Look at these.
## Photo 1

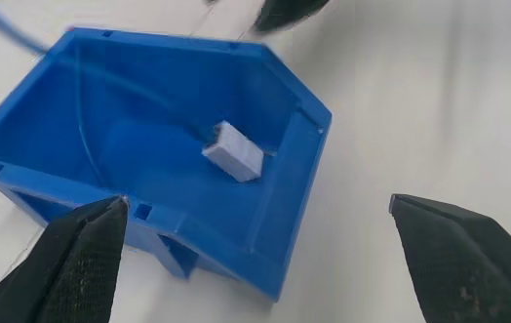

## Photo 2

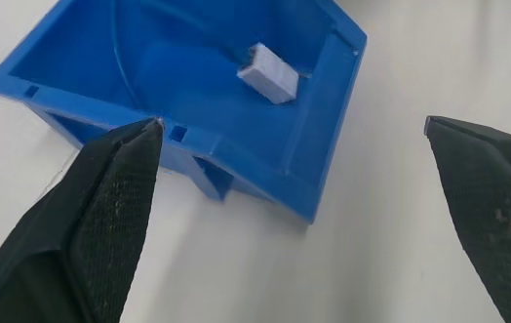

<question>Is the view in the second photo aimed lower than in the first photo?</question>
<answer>yes</answer>
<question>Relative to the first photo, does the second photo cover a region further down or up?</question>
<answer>down</answer>
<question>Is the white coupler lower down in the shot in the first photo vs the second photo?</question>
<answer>yes</answer>
